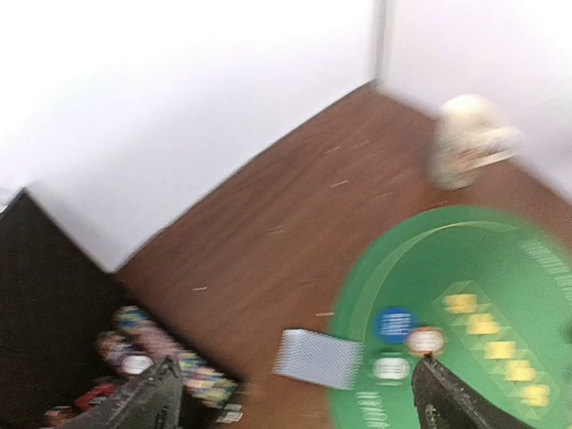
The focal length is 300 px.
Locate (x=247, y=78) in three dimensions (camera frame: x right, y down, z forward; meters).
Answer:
(-0.076, -0.234, 0.442)

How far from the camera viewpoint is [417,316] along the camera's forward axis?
1.144ft

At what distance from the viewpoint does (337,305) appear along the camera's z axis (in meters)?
0.372

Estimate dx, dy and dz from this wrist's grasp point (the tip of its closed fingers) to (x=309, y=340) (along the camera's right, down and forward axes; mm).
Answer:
(17, 88, 250)

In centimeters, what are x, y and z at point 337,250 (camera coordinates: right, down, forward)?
(6.0, 3.7, 41.6)

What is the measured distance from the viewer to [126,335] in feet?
1.084

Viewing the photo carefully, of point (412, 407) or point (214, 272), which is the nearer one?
point (412, 407)

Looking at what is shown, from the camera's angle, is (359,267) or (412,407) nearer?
(412,407)

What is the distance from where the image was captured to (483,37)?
1.476 feet

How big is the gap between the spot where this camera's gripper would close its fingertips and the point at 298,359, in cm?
26.3

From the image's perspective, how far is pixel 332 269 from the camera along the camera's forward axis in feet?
1.314

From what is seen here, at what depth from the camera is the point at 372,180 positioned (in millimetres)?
480

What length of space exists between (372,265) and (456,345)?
15.7cm

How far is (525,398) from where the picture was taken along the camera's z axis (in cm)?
26.3

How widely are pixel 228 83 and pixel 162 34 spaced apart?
0.140 meters

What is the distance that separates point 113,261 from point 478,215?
59.3 cm

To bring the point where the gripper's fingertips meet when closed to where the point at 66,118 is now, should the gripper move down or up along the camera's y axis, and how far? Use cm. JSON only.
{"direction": "up", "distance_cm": 17.6}

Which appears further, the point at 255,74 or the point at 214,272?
the point at 255,74

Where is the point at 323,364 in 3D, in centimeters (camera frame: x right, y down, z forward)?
(3.4, 16.4, 32.5)

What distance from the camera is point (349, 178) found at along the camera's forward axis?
488mm

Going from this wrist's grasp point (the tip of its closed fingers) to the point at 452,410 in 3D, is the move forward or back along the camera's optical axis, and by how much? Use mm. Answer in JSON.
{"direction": "back", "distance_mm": 32}

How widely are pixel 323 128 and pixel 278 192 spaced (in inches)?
6.99

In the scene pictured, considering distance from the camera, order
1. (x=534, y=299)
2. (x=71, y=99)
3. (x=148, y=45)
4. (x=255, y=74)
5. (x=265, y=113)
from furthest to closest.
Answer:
(x=265, y=113) > (x=255, y=74) > (x=534, y=299) > (x=148, y=45) > (x=71, y=99)

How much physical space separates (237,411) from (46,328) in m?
0.261

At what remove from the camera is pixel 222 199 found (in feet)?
1.599

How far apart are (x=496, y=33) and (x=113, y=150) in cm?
70.6

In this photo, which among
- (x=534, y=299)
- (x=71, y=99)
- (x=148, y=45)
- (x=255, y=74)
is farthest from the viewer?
(x=255, y=74)
